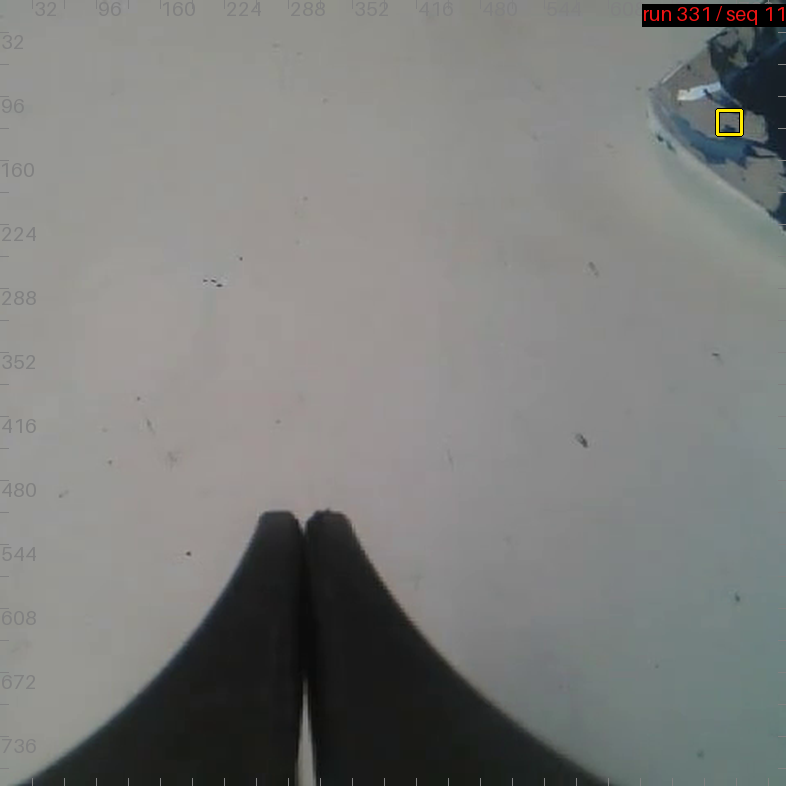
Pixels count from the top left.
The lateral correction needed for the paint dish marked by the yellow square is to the right.
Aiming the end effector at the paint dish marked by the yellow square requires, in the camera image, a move up.
